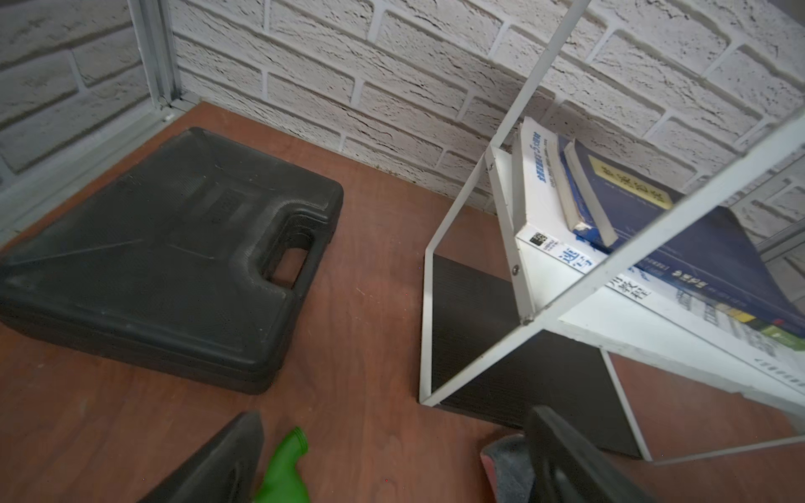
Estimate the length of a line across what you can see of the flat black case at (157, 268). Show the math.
Actual size ≈ 23.0 cm
Edges: (121, 361), (210, 132)
Size in the image = √((210 - 121)² + (361 - 132)²) = 246 px
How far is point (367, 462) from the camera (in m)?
0.239
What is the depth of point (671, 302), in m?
0.194
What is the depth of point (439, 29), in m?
0.401
